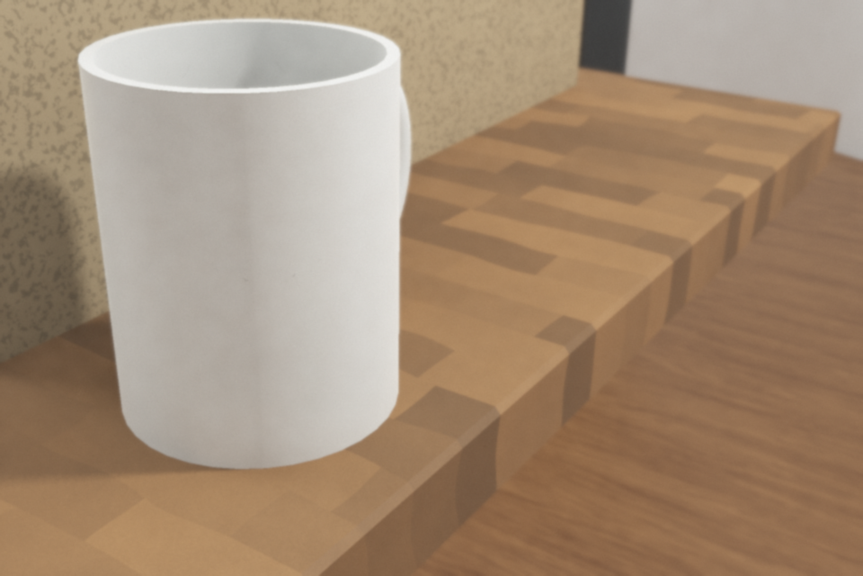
Query: How far back from the lens is the mug seen at [250, 233]? (in cm)
Result: 23.9 cm
Query: When you look at this picture and think about how far things are from the camera, which would you say is nearer, point [396, 131] or point [803, 204]?
Result: point [396, 131]
Query: At what distance from the camera does point [629, 448] appear? (in cm)
Result: 185.6 cm
